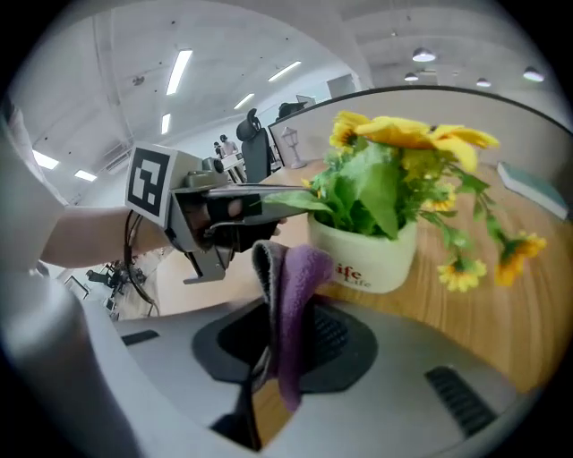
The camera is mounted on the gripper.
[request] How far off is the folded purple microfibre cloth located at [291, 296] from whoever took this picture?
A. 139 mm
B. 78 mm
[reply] B
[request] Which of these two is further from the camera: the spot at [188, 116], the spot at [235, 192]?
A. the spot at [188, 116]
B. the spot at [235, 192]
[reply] A
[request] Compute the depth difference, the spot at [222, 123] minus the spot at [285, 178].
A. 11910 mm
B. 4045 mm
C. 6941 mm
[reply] B
